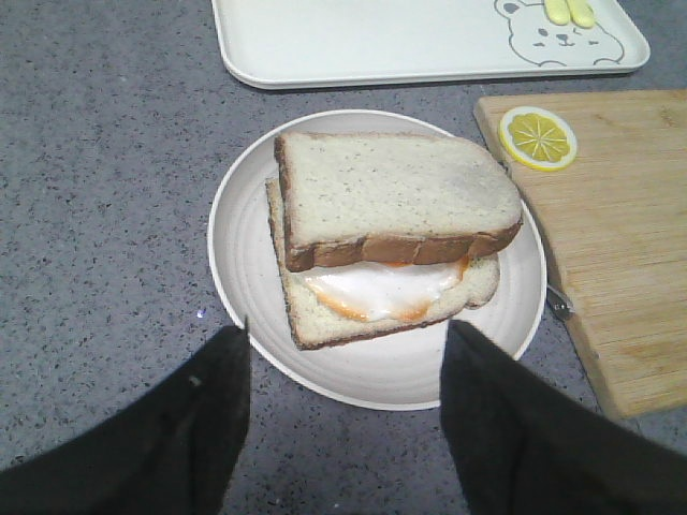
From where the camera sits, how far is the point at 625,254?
34.4cm

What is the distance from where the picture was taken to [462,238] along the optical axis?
274 millimetres

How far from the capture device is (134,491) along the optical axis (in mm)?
65

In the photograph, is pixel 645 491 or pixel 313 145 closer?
pixel 645 491

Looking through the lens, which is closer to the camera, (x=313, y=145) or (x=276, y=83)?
(x=313, y=145)

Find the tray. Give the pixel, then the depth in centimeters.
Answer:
(323, 47), 41.8 centimeters

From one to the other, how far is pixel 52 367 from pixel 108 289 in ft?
0.155

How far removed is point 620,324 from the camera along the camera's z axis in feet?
1.038

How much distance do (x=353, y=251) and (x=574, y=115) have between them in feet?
0.807

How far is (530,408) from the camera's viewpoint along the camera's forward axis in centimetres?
8.0

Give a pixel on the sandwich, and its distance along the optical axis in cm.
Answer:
(388,236), 26.8 cm

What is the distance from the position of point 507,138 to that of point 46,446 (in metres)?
0.329

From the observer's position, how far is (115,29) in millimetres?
393

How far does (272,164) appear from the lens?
0.337 metres

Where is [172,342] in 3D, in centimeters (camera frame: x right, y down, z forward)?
(-9.1, 5.8, 28.0)

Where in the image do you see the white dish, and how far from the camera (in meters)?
(240, 269), 0.300 meters

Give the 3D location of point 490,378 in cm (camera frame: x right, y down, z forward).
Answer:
(2.5, 2.5, 9.0)

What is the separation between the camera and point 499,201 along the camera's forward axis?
30.1 centimetres

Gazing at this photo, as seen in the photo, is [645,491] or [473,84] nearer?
[645,491]

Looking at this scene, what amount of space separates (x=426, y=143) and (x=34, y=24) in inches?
11.60
